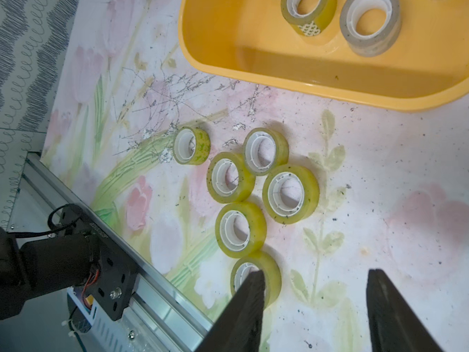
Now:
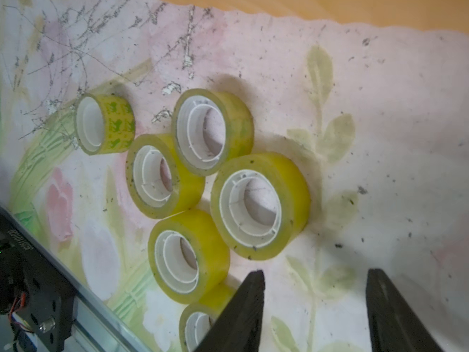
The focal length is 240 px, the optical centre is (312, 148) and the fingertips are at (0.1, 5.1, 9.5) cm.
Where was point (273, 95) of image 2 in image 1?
[301, 133]
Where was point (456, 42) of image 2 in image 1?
[393, 113]
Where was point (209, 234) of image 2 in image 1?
[256, 213]
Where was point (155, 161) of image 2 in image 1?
[225, 168]
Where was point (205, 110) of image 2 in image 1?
[261, 140]
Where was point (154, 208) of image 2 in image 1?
[223, 197]
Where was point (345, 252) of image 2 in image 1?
[338, 223]
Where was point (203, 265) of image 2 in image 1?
[252, 231]
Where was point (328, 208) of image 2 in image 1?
[329, 197]
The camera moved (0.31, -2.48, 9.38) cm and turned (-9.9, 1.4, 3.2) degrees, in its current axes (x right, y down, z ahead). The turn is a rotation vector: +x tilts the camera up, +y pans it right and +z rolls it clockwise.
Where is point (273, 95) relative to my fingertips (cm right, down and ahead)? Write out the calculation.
In image 1: (301, 133)
Lens distortion: small
Corrected for the turn = (301, 133) rotated by (9.9, -1.4, -3.2) degrees = (293, 91)
Parallax in x = 293 - 273 = 20 px
Pixels from centre = 293 - 312 = -19 px
Depth = (focal length * move right - pixels from centre * move ahead) / parallax = (240 * 0.31 - (-19) * 9.38) / 20 = (74.4 - (-178.22)) / 20 = 252.62 / 20 = 12.6 cm
Right of the camera ~ -2.0 cm
Down from the camera ~ -2.6 cm
Offset = (right, down, depth) - fingertips = (-2.0, -2.6, 12.6) - (0.1, 5.1, 9.5) = (-2.1, -7.7, 3.1) cm
Between the fingers? no
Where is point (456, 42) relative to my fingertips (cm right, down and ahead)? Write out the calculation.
In image 1: (393, 113)
Lens distortion: small
Corrected for the turn = (393, 113) rotated by (9.9, -1.4, -3.2) degrees = (387, 65)
Parallax in x = 387 - 456 = -69 px
Pixels from centre = 387 - 312 = 75 px
Depth = (focal length * move right - pixels from centre * move ahead) / parallax = (240 * 0.31 - 75 * 9.38) / (-69) = (74.4 - 703.5) / (-69) = -629.1 / (-69) = 9.1 cm
Right of the camera ~ 5.5 cm
Down from the camera ~ -3.8 cm
Offset = (right, down, depth) - fingertips = (5.5, -3.8, 9.1) - (0.1, 5.1, 9.5) = (5.4, -8.9, -0.4) cm
Between the fingers? no
